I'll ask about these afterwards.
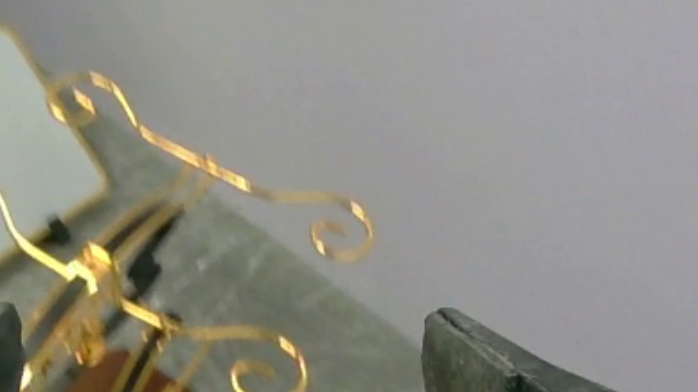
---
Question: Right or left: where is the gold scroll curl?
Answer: left

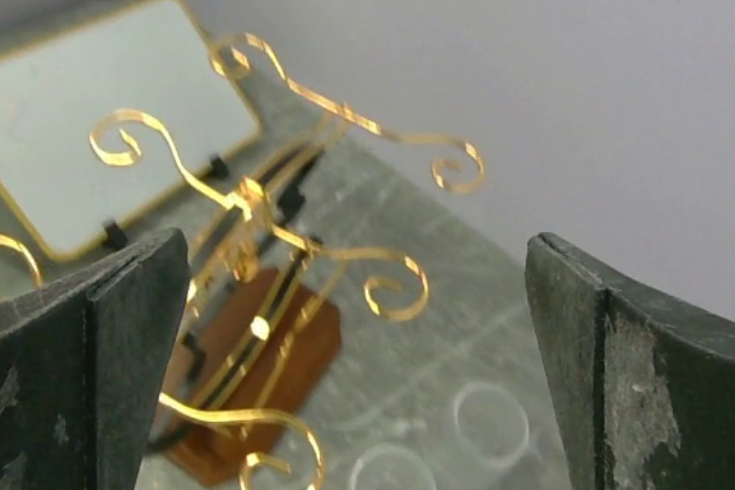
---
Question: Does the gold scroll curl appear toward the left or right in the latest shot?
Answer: left

